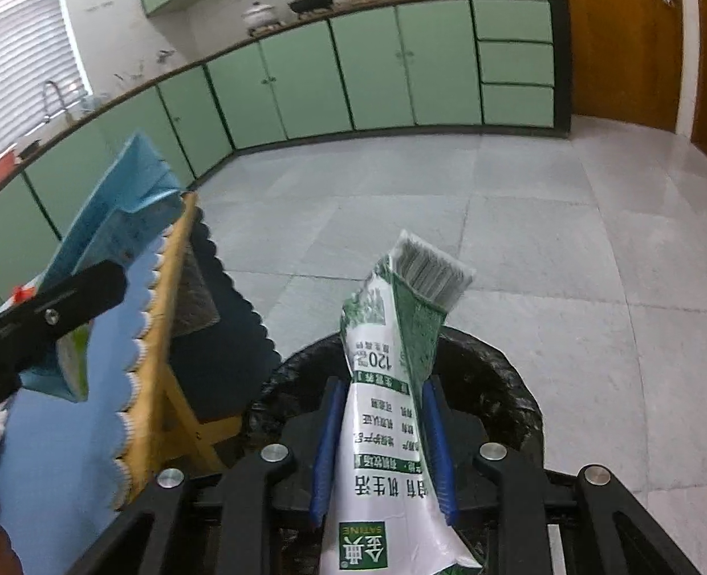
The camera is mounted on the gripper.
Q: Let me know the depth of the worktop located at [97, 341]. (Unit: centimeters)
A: 25.5 centimeters
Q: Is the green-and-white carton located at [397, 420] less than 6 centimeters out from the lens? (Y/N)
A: N
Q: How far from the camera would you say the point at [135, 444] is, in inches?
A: 7.1 inches
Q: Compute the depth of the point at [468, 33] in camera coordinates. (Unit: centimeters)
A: 127.5 centimeters
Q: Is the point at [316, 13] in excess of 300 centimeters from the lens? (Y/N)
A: N
